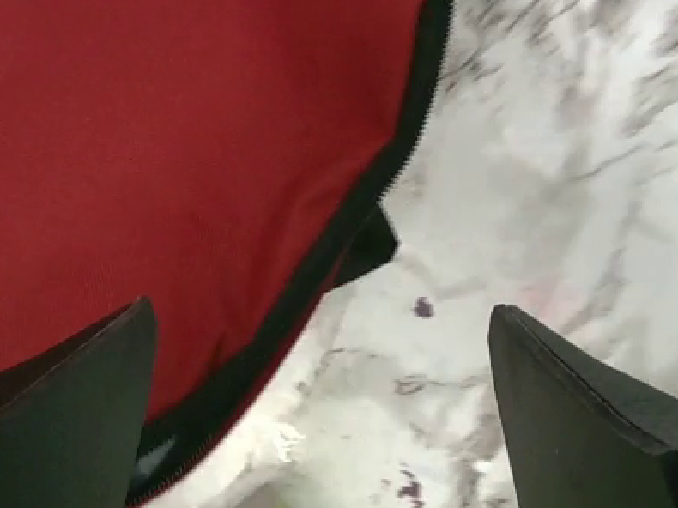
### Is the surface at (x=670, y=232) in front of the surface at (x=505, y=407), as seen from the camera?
No

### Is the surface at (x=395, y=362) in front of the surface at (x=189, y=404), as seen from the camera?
No

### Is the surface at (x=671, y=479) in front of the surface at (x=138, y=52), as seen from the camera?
Yes

